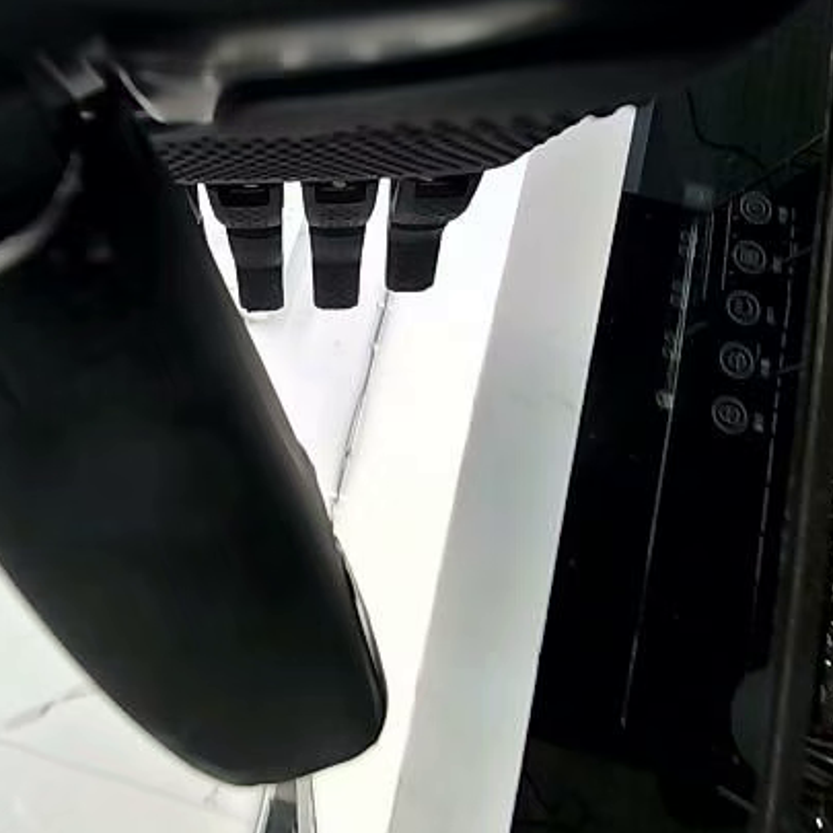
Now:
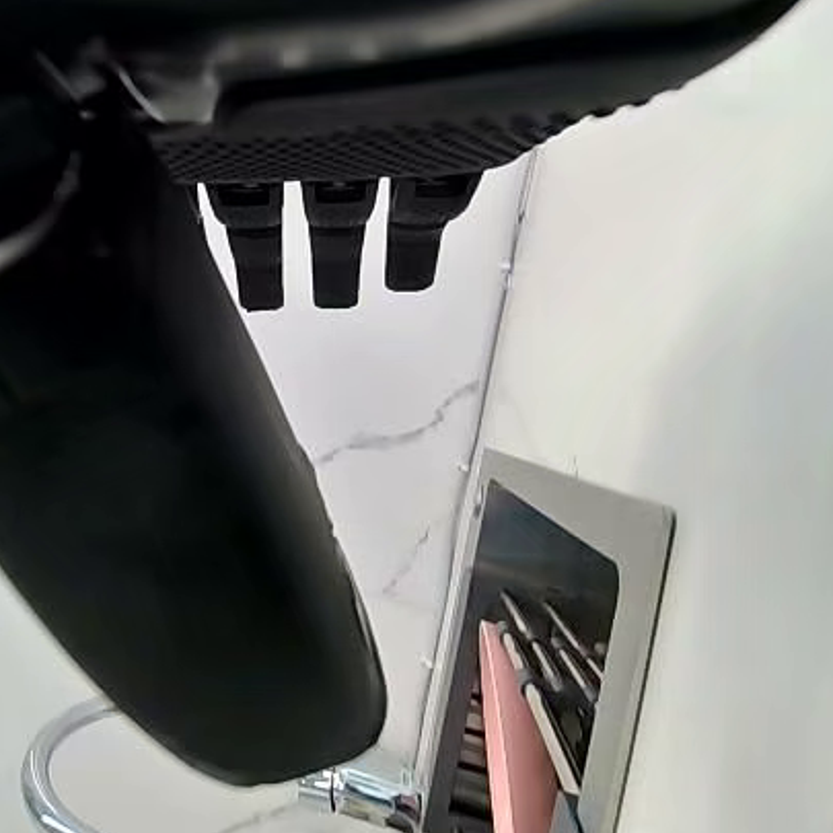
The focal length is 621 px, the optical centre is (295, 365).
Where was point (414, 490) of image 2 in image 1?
hidden
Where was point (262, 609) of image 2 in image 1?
on the gripper
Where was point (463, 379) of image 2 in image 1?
hidden
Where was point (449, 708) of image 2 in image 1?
out of view
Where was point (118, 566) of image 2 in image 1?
on the gripper
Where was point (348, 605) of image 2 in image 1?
on the gripper
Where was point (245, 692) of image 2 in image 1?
on the gripper
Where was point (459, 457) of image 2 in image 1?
hidden
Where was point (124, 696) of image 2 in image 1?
on the gripper
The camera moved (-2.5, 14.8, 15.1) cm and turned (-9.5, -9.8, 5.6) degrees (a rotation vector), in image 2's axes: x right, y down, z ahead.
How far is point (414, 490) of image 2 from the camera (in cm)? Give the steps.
In image 1: hidden, so can't triangulate
Depth ≈ 63.8 cm
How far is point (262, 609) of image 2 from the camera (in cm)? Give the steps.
In image 1: it moves with the camera, so can't triangulate
Depth ≈ 6.7 cm
